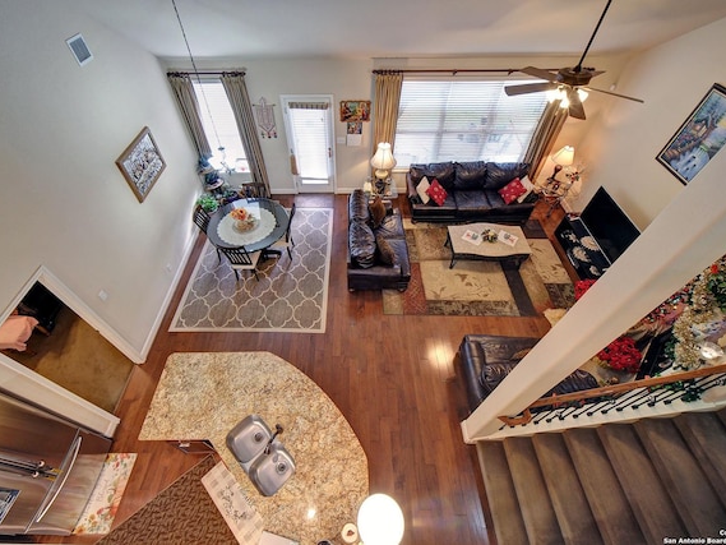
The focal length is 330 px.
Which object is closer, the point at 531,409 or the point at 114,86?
the point at 531,409

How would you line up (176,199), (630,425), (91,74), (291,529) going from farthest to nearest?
(176,199), (91,74), (630,425), (291,529)

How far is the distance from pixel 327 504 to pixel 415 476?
1.59 m

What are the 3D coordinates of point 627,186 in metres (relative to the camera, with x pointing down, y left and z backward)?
(-1.40, -4.32, -5.30)

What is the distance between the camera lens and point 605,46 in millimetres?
4993

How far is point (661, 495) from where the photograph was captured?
2518 millimetres

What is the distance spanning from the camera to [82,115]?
3494 mm

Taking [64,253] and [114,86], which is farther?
[114,86]

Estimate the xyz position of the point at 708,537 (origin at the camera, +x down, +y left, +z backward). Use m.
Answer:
(1.82, -2.37, -2.22)

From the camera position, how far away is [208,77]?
545 centimetres

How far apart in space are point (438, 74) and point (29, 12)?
5.09m

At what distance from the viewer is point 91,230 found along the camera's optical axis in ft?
11.7

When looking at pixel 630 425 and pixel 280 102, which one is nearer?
pixel 630 425

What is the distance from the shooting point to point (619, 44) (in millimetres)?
4898

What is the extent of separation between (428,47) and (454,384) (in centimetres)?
481

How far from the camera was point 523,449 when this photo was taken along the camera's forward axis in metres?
3.26

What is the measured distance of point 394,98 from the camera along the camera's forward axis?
225 inches

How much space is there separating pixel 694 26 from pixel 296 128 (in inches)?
233

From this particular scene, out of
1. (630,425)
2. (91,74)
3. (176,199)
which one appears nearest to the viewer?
(630,425)

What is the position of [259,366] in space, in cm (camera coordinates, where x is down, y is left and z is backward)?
(84, 92, -290)

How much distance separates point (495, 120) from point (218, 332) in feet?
20.4

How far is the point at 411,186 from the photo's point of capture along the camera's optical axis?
6.36 metres

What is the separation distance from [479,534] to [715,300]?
3.19 metres
